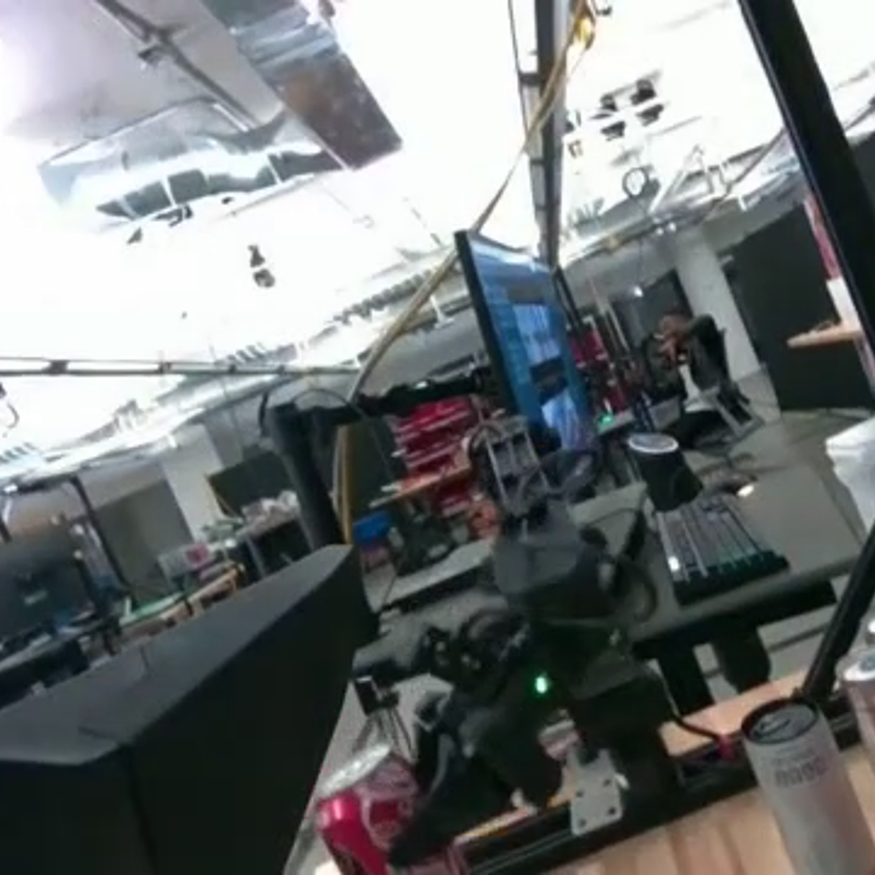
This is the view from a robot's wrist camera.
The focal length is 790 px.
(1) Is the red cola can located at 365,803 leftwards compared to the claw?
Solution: yes
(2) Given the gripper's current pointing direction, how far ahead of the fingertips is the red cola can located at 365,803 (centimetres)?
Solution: 27.1
